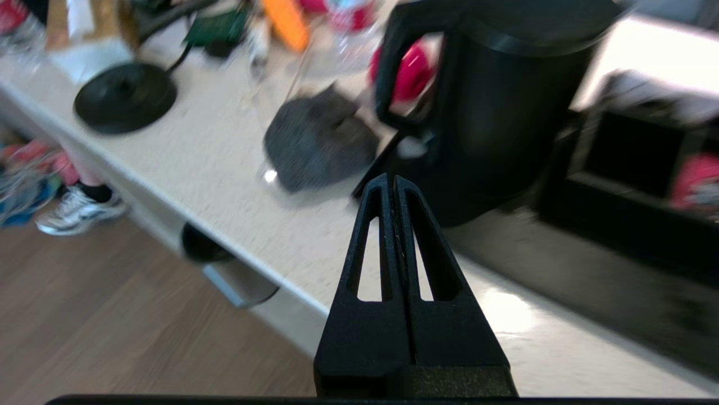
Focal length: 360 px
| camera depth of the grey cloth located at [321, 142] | 0.38 metres |
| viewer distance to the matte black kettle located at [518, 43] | 0.24 metres |
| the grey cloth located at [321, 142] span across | 0.12 metres |
